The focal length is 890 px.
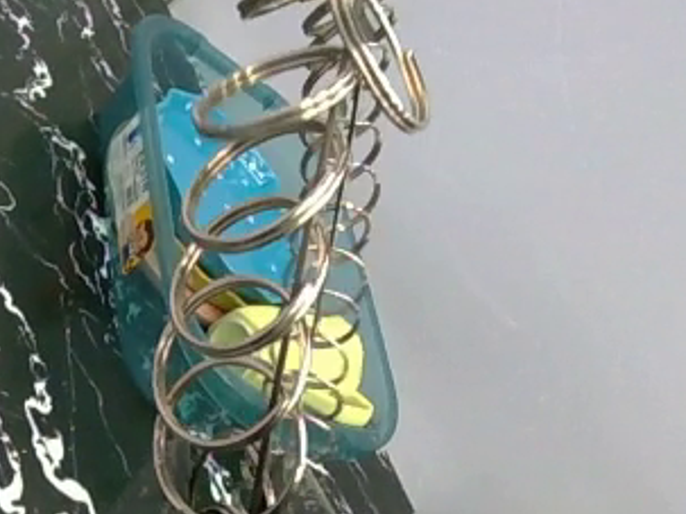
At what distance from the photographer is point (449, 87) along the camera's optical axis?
0.869 m

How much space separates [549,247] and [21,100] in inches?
18.60

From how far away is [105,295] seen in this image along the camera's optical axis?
61.2cm

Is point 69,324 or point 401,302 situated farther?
point 401,302

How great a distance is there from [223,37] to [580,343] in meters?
0.498

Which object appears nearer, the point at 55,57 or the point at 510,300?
the point at 55,57

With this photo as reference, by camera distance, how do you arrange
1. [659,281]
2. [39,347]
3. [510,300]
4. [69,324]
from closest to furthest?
[39,347]
[69,324]
[659,281]
[510,300]

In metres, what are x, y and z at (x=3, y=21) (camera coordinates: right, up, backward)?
(-0.266, 0.184, -0.686)

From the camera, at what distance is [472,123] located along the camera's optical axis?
2.818ft

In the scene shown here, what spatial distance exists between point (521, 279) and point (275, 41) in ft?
1.188

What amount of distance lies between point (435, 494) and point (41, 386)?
0.478 meters

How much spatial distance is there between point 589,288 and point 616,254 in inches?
1.46

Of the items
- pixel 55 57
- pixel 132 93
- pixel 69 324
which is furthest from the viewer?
pixel 55 57

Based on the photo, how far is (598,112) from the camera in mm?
809

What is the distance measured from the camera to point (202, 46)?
29.77 inches

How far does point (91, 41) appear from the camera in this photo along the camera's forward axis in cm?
78.2

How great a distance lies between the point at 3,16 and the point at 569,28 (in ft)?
1.571

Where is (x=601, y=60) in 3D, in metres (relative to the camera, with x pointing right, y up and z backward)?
(0.219, 0.167, -0.808)

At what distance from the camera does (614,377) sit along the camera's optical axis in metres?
0.803

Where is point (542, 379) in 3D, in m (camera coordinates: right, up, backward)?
(0.182, -0.114, -0.830)

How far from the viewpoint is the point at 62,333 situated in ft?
1.823

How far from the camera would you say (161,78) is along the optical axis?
2.422 feet

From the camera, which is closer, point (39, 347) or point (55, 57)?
point (39, 347)
